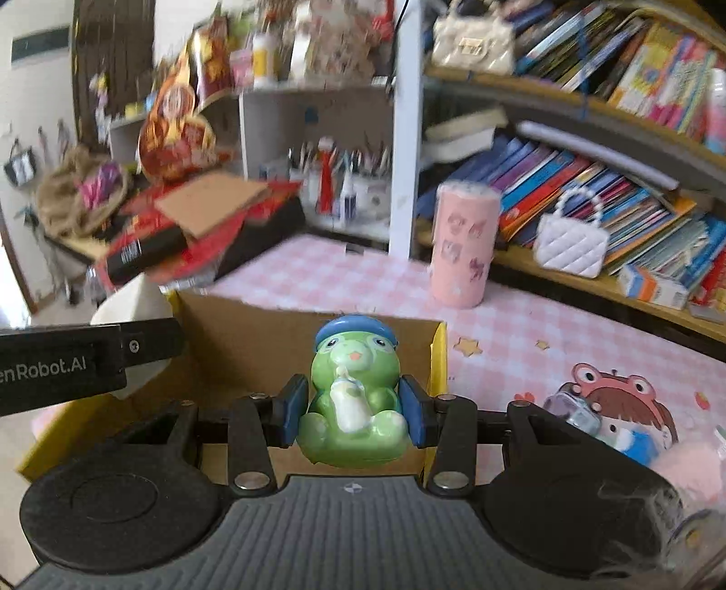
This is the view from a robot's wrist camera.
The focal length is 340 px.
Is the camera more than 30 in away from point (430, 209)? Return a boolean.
false
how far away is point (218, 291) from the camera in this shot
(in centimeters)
50.0 cm
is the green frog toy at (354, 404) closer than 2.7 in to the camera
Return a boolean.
false
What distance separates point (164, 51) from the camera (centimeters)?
94.6 cm
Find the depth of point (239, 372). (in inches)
12.6 in
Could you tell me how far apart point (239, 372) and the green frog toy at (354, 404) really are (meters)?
0.237 m
